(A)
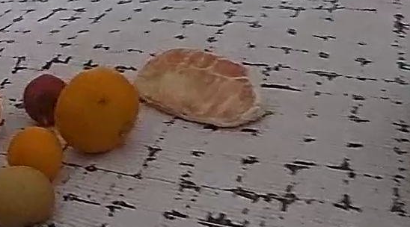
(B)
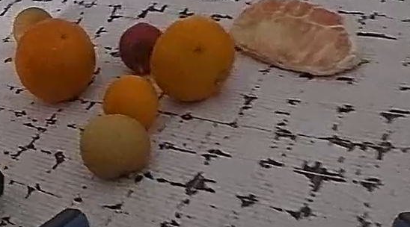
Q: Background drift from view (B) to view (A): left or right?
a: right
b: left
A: b
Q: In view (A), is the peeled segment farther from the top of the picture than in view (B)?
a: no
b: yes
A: b
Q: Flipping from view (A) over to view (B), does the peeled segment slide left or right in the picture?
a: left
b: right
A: b
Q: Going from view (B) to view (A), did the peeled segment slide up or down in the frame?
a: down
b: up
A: a
